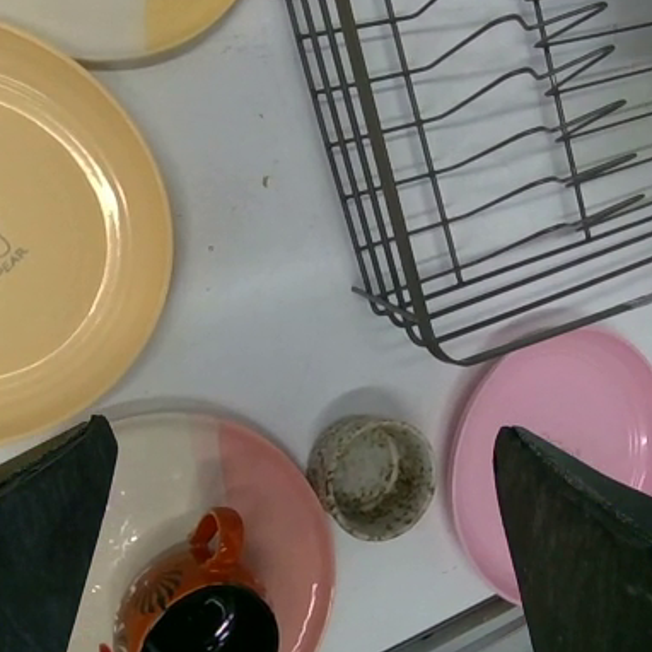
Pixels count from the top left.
Query: Which side of the frame, right or left, holds the mug at (197, 625)?
A) right
B) left
Result: B
Query: Which way should the camera turn, right or left, for the dish rack at (545, 164) to still be visible after whatever is at the centre of the current view has left the frame?
A) left
B) right
Result: B
